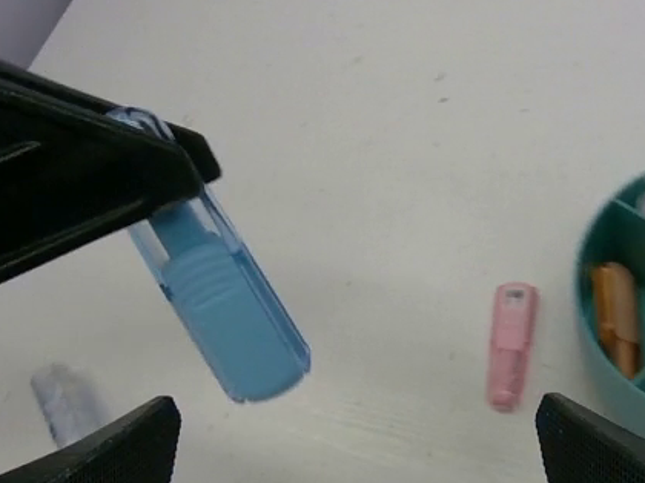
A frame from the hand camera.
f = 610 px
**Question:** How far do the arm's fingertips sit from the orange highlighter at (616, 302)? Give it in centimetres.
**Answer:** 23.7cm.

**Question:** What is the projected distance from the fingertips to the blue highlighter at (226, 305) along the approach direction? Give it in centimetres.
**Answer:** 2.4cm.

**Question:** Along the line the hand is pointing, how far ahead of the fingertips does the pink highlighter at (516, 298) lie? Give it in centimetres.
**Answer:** 18.8cm.

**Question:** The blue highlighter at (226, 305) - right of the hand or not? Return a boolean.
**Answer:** False

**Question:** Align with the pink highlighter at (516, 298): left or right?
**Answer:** Right.

